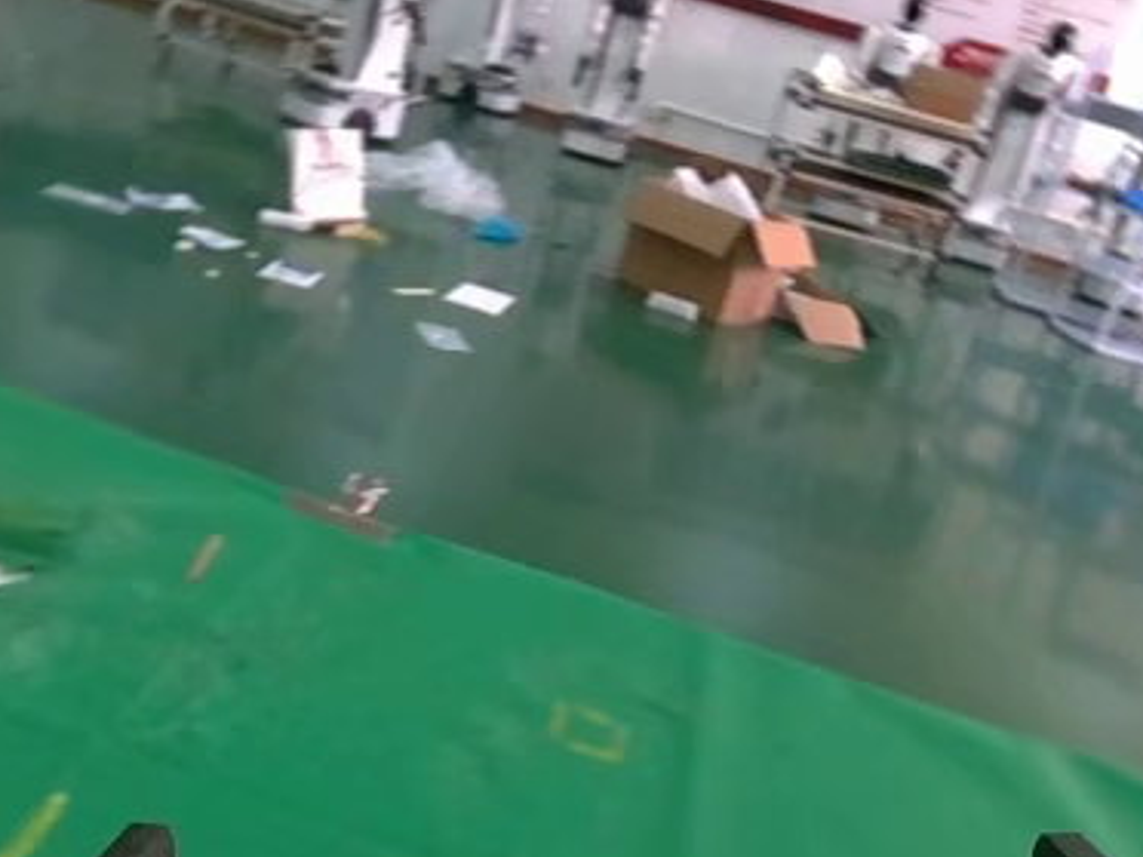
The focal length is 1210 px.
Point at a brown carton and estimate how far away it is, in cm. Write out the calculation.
Pixel: (699, 253)
Opposite edges: (626, 231), (784, 282)
Size in pixels = √((784 - 626)² + (282 - 231)²) = 166 px
Physical size ≈ 58.9 cm
Distance from the camera = focal length · physical size / size in pixels = 1210 · 58.9 / 166 = 429.3 cm
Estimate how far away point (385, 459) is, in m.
2.690
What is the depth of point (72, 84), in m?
5.410
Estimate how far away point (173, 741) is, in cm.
53.7
